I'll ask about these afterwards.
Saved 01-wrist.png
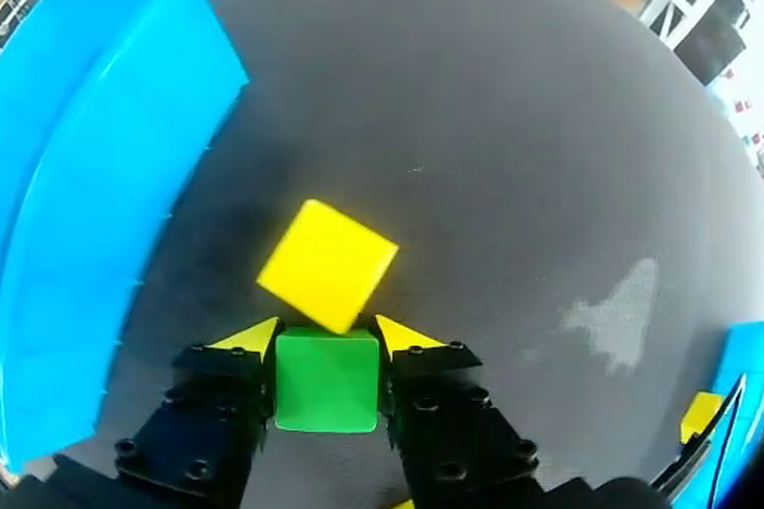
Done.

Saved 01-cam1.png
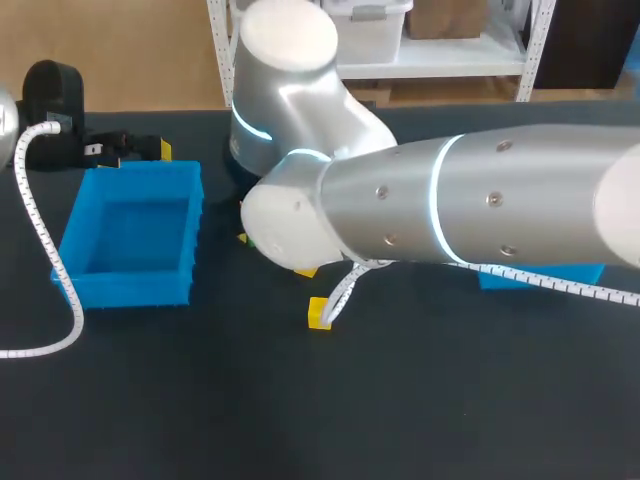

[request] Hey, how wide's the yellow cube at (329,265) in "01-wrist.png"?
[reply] 2.9 cm wide.
